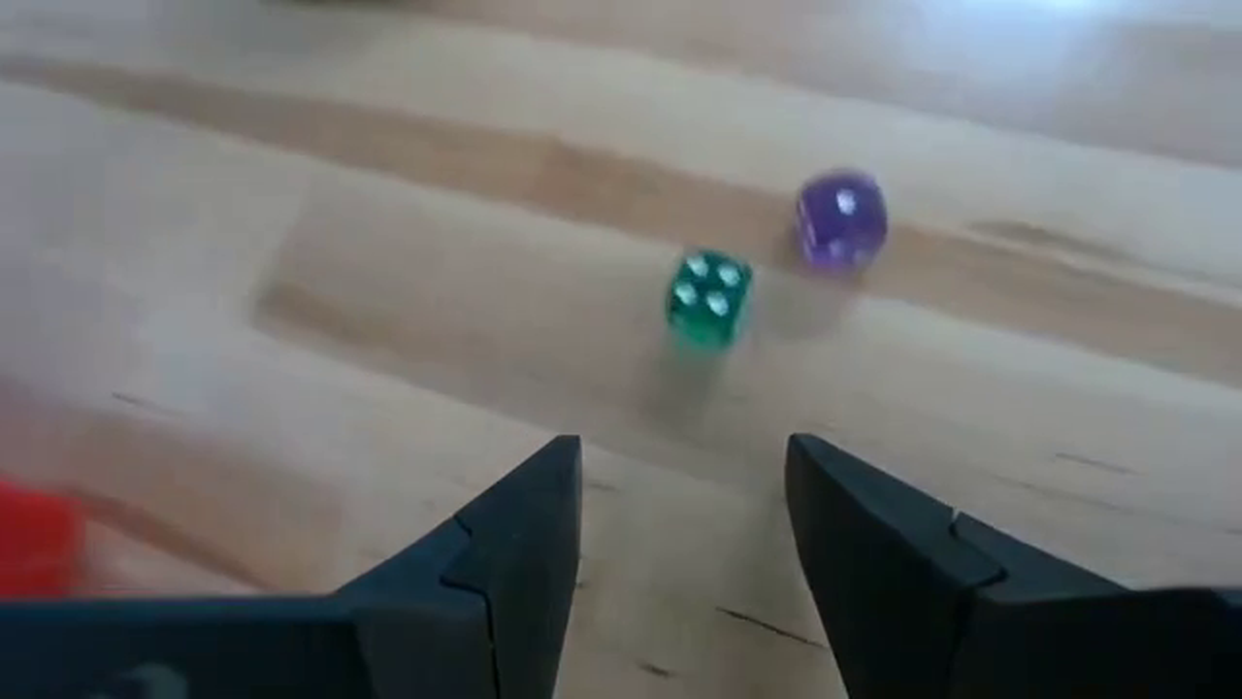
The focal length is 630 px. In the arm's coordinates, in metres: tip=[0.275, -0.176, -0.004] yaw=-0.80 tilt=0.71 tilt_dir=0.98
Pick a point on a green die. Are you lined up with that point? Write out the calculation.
Green die: at (709, 298)
Going straight down, the gripper lands at: (698, 463)
Gap right in the image ≈ 0.003 m
Gap up in the image ≈ 0.029 m
Image right, in the arm's axes = (cos(yaw), sin(yaw)) = (cos(-0.80), sin(-0.80)) = (0.697, -0.717)
Image up, in the arm's axes = (-sin(yaw), cos(yaw)) = (0.717, 0.697)
Move = gap right × image right + gap up × image up = 0.003 × (0.697, -0.717) + 0.029 × (0.717, 0.697) = (0.023, 0.018) m
Goal = tip + move = (0.275, -0.176) + (0.023, 0.018) = (0.298, -0.158) m
Distance to move = √(0.023² + 0.018²) = 0.029 m
Lined up (within 0.02 m)? 0.029 ≥ 0.02, so no
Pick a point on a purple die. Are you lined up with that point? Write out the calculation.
Purple die: at (841, 220)
Going straight down, the gripper lands at: (698, 463)
Gap right in the image ≈ 0.030 m
Gap up in the image ≈ 0.045 m
Image right, in the arm's axes = (cos(yaw), sin(yaw)) = (cos(-0.80), sin(-0.80)) = (0.697, -0.717)
Image up, in the arm's axes = (-sin(yaw), cos(yaw)) = (0.717, 0.697)
Move = gap right × image right + gap up × image up = 0.030 × (0.697, -0.717) + 0.045 × (0.717, 0.697) = (0.053, 0.010) m
Goal = tip + move = (0.275, -0.176) + (0.053, 0.010) = (0.328, -0.166) m
Distance to move = √(0.053² + 0.010²) = 0.054 m
Lined up (within 0.02 m)? 0.054 ≥ 0.02, so no
